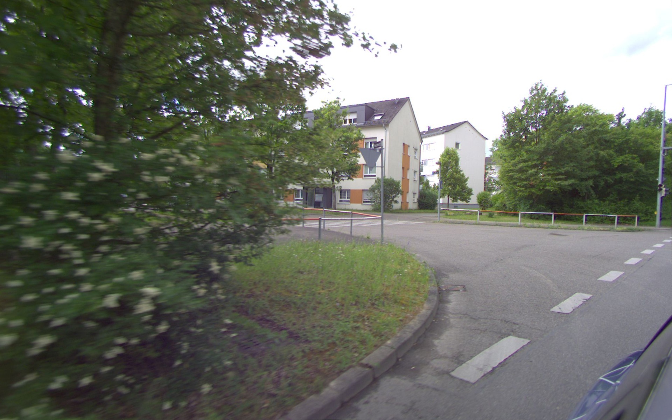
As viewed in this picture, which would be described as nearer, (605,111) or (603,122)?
(603,122)

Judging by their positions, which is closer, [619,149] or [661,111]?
[619,149]

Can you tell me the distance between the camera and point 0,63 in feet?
7.53

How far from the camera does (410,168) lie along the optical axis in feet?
139

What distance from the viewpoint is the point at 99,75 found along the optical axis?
2645 mm

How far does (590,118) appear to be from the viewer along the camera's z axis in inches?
1176

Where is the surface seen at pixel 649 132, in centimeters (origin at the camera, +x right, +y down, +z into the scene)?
(2810, -623, 3070)

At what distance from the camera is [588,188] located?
28851 mm

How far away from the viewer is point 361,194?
125ft

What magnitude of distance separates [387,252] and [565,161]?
2517 cm

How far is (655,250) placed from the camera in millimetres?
11485

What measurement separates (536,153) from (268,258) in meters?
27.3

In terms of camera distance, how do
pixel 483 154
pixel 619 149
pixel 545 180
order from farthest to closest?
pixel 483 154 → pixel 619 149 → pixel 545 180

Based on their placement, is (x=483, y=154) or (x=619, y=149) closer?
(x=619, y=149)

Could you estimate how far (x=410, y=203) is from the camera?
4244 cm

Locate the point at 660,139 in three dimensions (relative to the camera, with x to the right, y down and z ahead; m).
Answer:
(27.65, -5.40, 29.16)

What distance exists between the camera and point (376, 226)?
19856 mm

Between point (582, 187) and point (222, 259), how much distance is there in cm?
3223

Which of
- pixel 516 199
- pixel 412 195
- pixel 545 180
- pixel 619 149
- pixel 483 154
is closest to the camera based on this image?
pixel 545 180

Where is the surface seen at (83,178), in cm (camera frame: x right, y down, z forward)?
(-125, -13, 175)

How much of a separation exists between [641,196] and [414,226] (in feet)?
71.3

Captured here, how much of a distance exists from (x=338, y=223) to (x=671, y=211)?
30177 mm

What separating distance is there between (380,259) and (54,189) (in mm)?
6479
